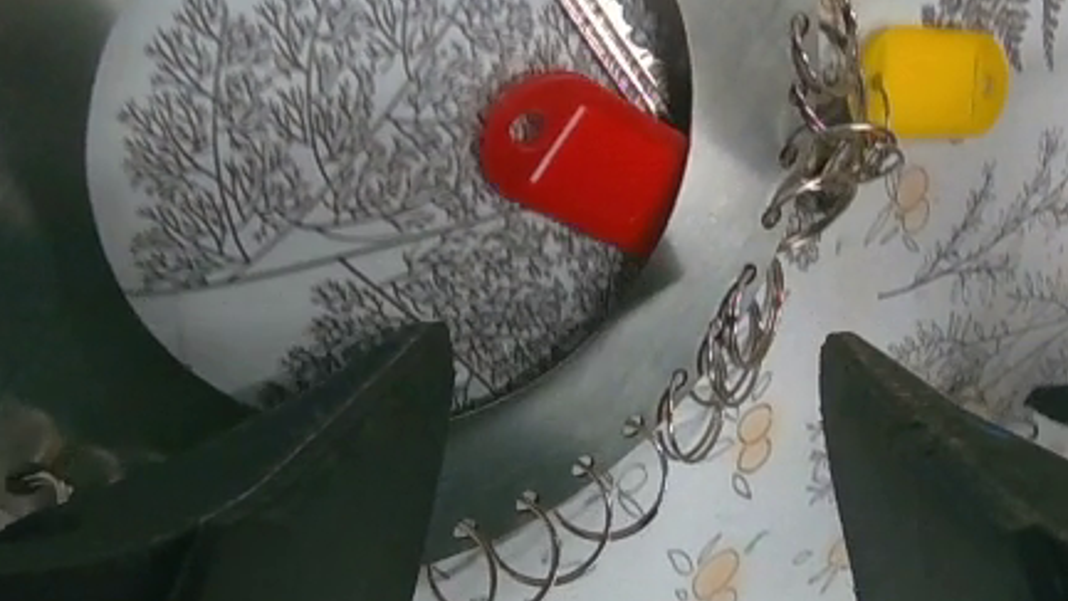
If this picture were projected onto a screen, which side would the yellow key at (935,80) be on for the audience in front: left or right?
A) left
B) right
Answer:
B)
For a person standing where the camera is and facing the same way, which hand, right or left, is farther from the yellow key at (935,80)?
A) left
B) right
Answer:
A)
